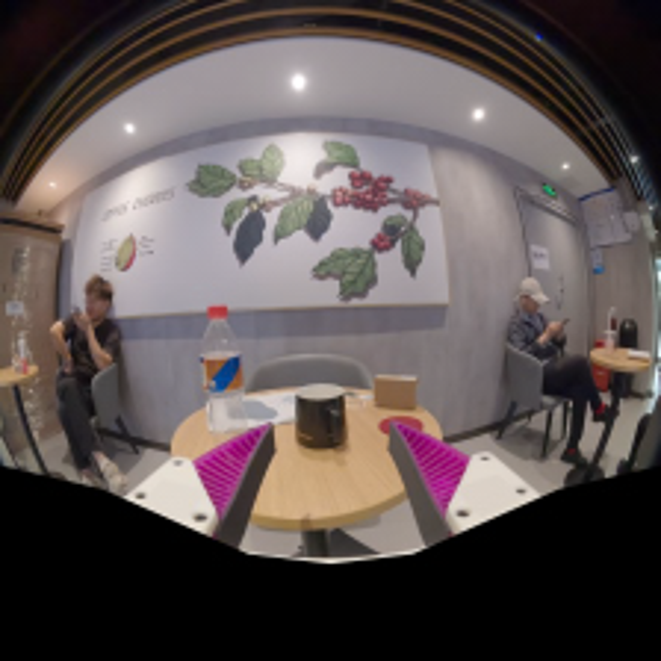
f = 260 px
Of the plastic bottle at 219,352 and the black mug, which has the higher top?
The plastic bottle
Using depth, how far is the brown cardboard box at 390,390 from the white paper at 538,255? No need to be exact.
Approximately 226 centimeters
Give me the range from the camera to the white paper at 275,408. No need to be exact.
Approximately 61 centimeters
